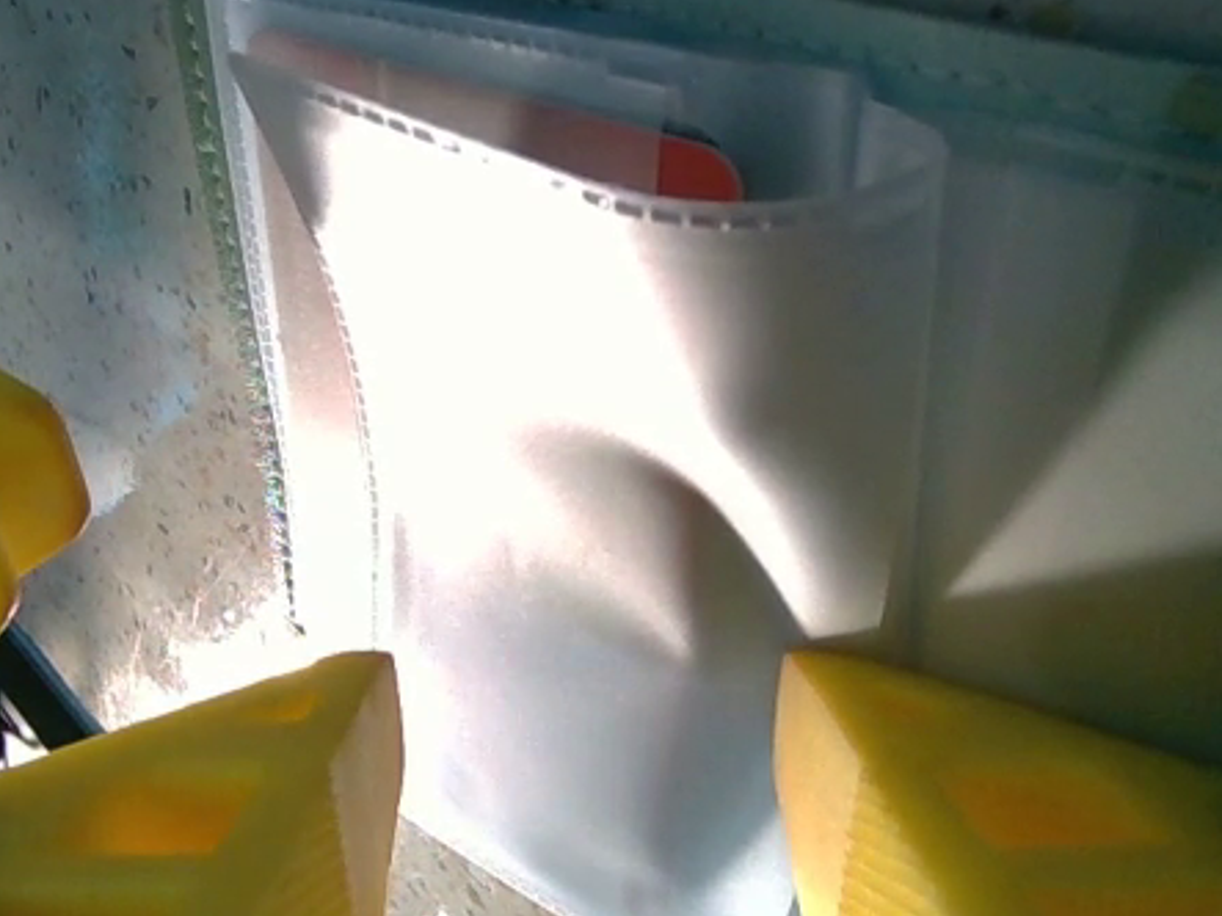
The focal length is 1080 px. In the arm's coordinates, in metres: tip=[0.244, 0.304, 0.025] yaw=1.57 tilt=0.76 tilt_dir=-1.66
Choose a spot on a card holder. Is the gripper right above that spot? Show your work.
Card holder: pixel (622, 409)
Where the gripper would land: (636, 669)
Offset right in the image ≈ -0.001 m
Offset up in the image ≈ 0.027 m
Image right, in the arm's axes = (cos(yaw), sin(yaw)) = (cos(1.57), sin(1.57)) = (0.001, 1.000)
Image up, in the arm's axes = (-sin(yaw), cos(yaw)) = (-1.000, 0.001)
Move = offset right · image right + offset up · image up = -0.001 · (0.001, 1.000) + 0.027 · (-1.000, 0.001) = (-0.027, -0.001) m
Goal = tip + move = (0.244, 0.304) + (-0.027, -0.001) = (0.217, 0.303) m
Length of the move = √((-0.027)² + (-0.001)²) = 0.027 m
Lined up (within 0.02 m)? 0.027 ≥ 0.02, so no
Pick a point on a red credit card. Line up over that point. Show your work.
Red credit card: pixel (580, 142)
Where the gripper would land: (636, 669)
Offset right in the image ≈ -0.005 m
Offset up in the image ≈ 0.048 m
Image right, in the arm's axes = (cos(yaw), sin(yaw)) = (cos(1.57), sin(1.57)) = (0.001, 1.000)
Image up, in the arm's axes = (-sin(yaw), cos(yaw)) = (-1.000, 0.001)
Move = offset right · image right + offset up · image up = -0.005 · (0.001, 1.000) + 0.048 · (-1.000, 0.001) = (-0.048, -0.005) m
Goal = tip + move = (0.244, 0.304) + (-0.048, -0.005) = (0.196, 0.299) m
Length of the move = √((-0.048)² + (-0.005)²) = 0.048 m
Lined up before the move (within 0.02 m)? 0.048 ≥ 0.02, so no
